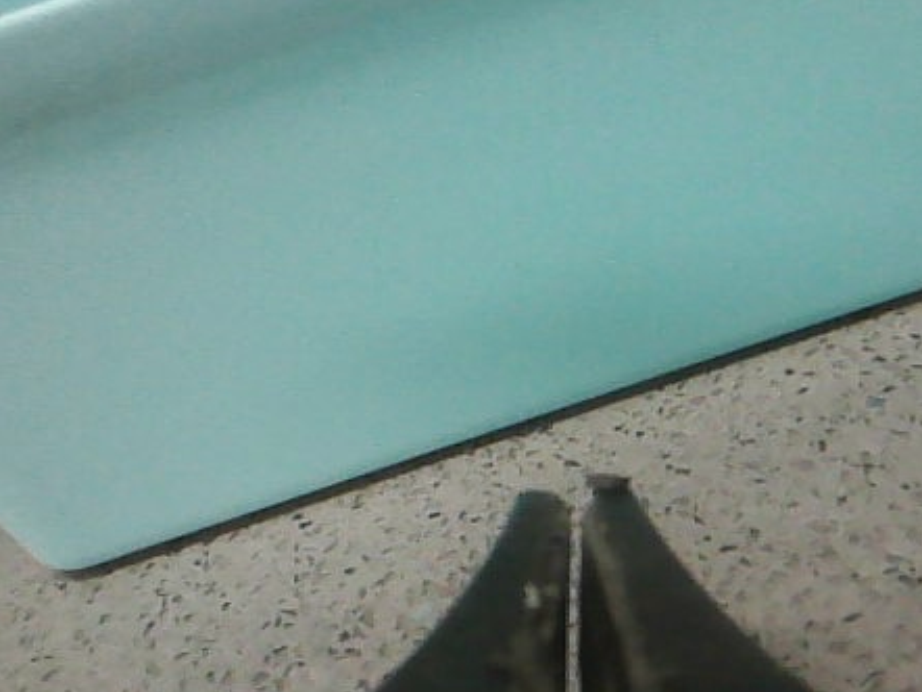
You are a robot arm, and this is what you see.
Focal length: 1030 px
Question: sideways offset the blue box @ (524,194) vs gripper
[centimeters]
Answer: My estimate is 0.6 cm left.

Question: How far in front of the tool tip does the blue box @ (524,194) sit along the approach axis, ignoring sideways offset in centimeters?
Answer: 6.9 cm from the fingertips.

